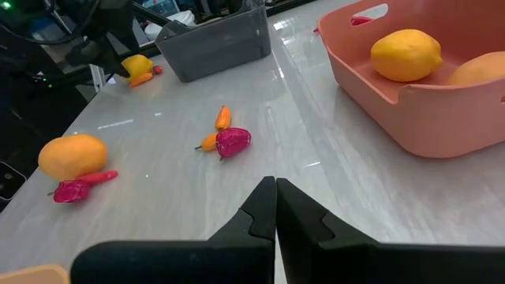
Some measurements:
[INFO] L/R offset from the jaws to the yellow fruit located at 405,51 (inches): 5.8 to the right
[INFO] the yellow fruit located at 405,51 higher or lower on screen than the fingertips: higher
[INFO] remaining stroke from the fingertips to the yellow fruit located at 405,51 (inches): 7.4
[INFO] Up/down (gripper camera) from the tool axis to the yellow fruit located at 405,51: up
